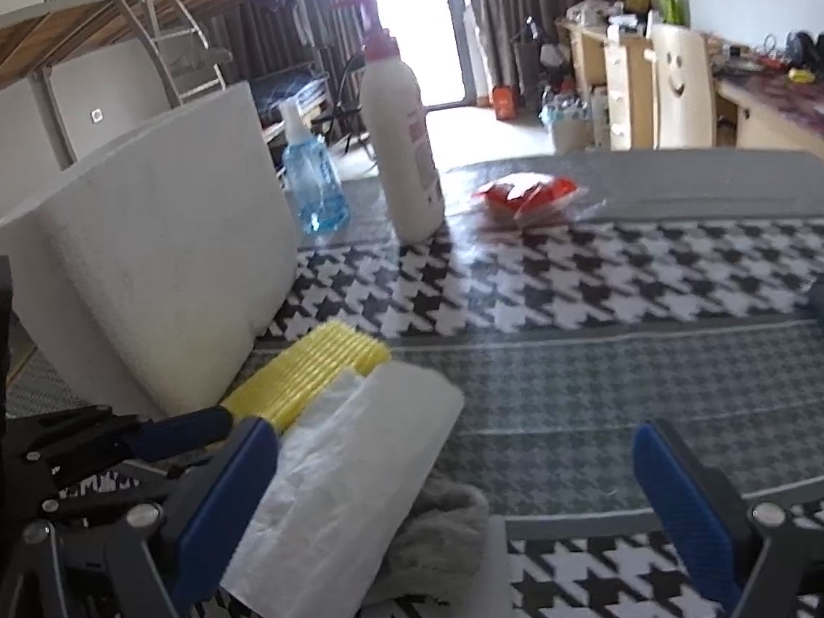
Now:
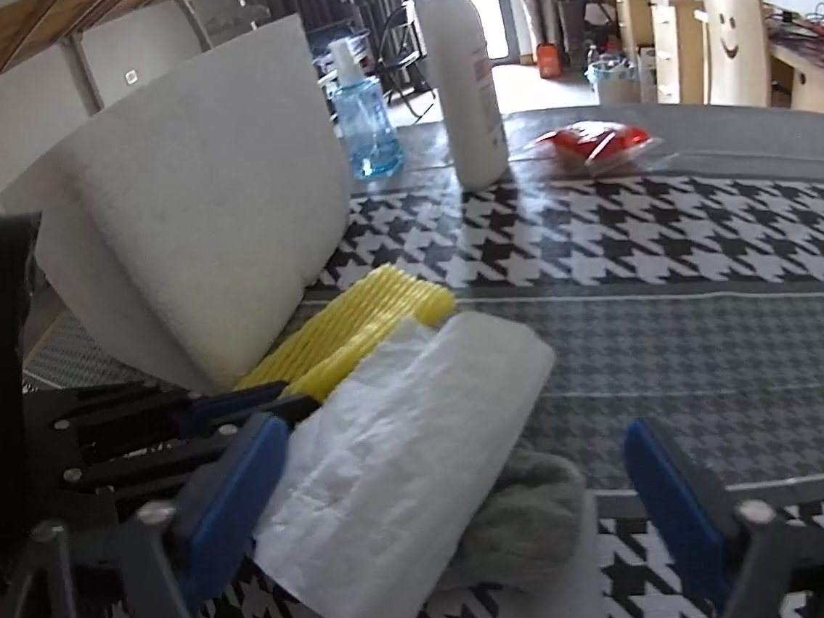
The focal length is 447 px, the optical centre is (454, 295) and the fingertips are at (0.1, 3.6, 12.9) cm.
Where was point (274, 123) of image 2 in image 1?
[225, 188]
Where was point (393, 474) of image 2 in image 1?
[322, 500]
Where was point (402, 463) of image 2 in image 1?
[330, 490]
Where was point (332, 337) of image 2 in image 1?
[281, 383]
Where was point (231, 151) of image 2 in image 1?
[186, 216]
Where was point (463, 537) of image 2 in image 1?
[386, 555]
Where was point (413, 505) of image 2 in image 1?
[337, 525]
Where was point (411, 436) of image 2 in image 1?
[335, 468]
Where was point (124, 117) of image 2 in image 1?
[94, 184]
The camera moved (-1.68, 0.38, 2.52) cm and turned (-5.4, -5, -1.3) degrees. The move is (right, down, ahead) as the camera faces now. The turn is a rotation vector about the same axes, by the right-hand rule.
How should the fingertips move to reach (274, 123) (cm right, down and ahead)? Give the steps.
Match in image 1: (225, 188)
Lens distortion: too large to triangulate
Depth ≈ 22.6 cm
Right of the camera ≈ -10.2 cm
Down from the camera ≈ -9.8 cm
Offset = (right, down, depth) - fingertips = (-10.2, -9.8, 22.6) - (0.1, 3.6, 12.9) = (-10.3, -13.4, 9.7) cm
Between the fingers? no
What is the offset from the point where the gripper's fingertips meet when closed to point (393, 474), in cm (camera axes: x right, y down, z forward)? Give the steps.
Match in image 1: (322, 500)
Lens distortion: too large to triangulate
Depth ≈ 12.0 cm
Right of the camera ≈ -1.7 cm
Down from the camera ≈ 5.1 cm
Offset = (right, down, depth) - fingertips = (-1.7, 5.1, 12.0) - (0.1, 3.6, 12.9) = (-1.8, 1.5, -0.9) cm
Between the fingers? maybe
